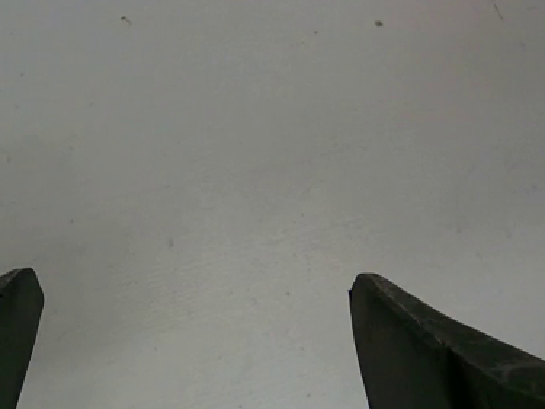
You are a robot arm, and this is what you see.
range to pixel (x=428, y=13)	50 centimetres.
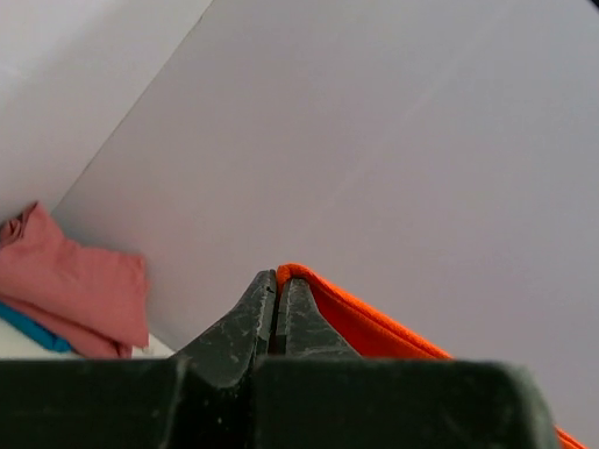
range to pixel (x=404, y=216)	86 centimetres.
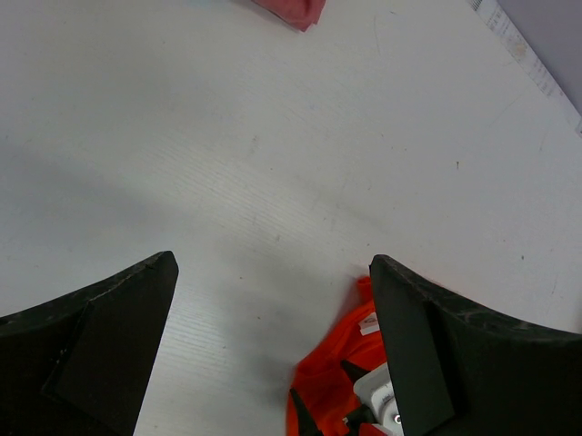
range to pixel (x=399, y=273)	12 centimetres.
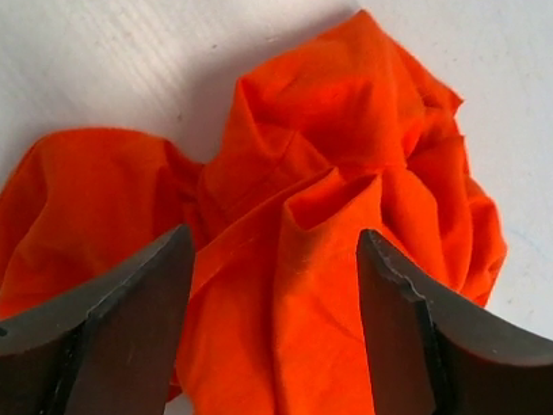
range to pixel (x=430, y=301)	9 centimetres.
